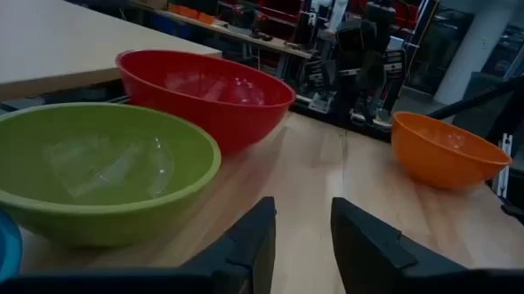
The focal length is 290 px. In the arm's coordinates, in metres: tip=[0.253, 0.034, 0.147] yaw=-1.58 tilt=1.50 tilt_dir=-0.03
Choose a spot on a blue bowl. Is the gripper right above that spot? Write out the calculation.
Blue bowl: pixel (11, 240)
Going straight down, the gripper lands: below the picture
Offset right in the picture ≈ -0.150 m
Offset up in the picture ≈ 0.040 m
Picture right, in the arm's axes = (cos(yaw), sin(yaw)) = (cos(-1.58), sin(-1.58)) = (-0.009, -1.000)
Picture up, in the arm's axes = (-sin(yaw), cos(yaw)) = (1.000, -0.009)
Move = offset right × picture right + offset up × picture up = -0.150 × (-0.009, -1.000) + 0.040 × (1.000, -0.009) = (0.041, 0.150) m
New position = tip + move = (0.253, 0.034) + (0.041, 0.150) = (0.294, 0.184) m
Length of the move = √(0.041² + 0.150²) = 0.156 m
Lined up (within 0.02 m)? 0.156 ≥ 0.02, so no
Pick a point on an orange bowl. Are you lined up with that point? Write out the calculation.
Orange bowl: pixel (447, 158)
Going straight down, the gripper lands: below the picture
Offset right in the picture ≈ 0.282 m
Offset up in the picture ≈ 0.338 m
Picture right, in the arm's axes = (cos(yaw), sin(yaw)) = (cos(-1.58), sin(-1.58)) = (-0.009, -1.000)
Picture up, in the arm's axes = (-sin(yaw), cos(yaw)) = (1.000, -0.009)
Move = offset right × picture right + offset up × picture up = 0.282 × (-0.009, -1.000) + 0.338 × (1.000, -0.009) = (0.335, -0.285) m
New position = tip + move = (0.253, 0.034) + (0.335, -0.285) = (0.588, -0.251) m
Length of the move = √(0.335² + (-0.285)²) = 0.440 m
Lined up (within 0.02 m)? 0.440 ≥ 0.02, so no
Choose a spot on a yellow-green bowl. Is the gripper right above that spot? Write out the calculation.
Yellow-green bowl: pixel (106, 164)
Going straight down, the gripper lands: below the picture
Offset right in the picture ≈ -0.180 m
Offset up in the picture ≈ 0.193 m
Picture right, in the arm's axes = (cos(yaw), sin(yaw)) = (cos(-1.58), sin(-1.58)) = (-0.009, -1.000)
Picture up, in the arm's axes = (-sin(yaw), cos(yaw)) = (1.000, -0.009)
Move = offset right × picture right + offset up × picture up = -0.180 × (-0.009, -1.000) + 0.193 × (1.000, -0.009) = (0.195, 0.178) m
New position = tip + move = (0.253, 0.034) + (0.195, 0.178) = (0.448, 0.212) m
Length of the move = √(0.195² + 0.178²) = 0.264 m
Lined up (within 0.02 m)? 0.264 ≥ 0.02, so no
